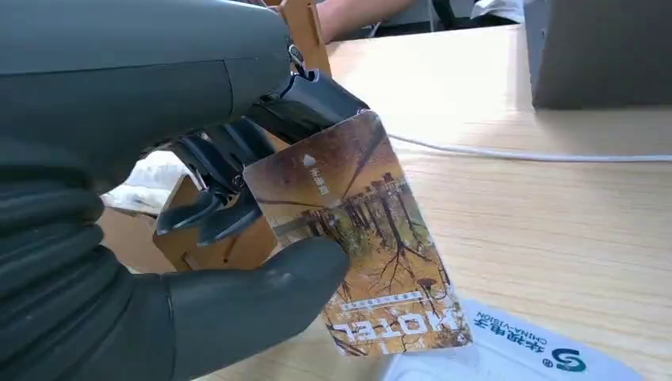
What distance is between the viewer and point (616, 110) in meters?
0.253

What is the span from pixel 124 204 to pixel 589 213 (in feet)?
0.831

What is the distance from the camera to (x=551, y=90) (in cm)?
25.4

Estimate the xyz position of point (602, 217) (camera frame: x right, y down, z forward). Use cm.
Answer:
(14.5, 1.4, 18.5)

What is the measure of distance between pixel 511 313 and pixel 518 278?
0.021 metres

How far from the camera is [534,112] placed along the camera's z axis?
0.276 meters

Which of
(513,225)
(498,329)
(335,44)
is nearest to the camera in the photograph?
(498,329)

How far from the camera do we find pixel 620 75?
228mm

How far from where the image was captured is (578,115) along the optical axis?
25.9 cm

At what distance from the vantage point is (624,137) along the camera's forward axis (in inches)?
9.10

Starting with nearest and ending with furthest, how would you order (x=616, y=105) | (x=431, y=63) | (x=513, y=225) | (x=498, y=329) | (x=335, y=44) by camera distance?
(x=498, y=329)
(x=513, y=225)
(x=616, y=105)
(x=431, y=63)
(x=335, y=44)

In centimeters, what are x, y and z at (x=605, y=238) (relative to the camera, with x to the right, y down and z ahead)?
(13.9, 2.3, 17.5)

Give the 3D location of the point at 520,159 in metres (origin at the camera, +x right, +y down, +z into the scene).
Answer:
(0.128, -0.023, 0.237)

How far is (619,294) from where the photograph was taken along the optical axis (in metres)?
0.151

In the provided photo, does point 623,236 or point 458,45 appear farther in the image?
point 458,45

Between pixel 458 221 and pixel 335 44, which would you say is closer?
pixel 458 221

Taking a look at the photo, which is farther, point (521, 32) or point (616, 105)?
point (521, 32)

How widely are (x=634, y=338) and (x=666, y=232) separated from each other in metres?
0.069

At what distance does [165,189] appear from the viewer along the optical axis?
0.590 ft

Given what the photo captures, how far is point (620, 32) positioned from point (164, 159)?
27.1 centimetres

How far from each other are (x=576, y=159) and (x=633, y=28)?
8.0 centimetres

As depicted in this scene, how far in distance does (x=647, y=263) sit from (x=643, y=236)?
0.063ft

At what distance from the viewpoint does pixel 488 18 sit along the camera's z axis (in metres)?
0.816
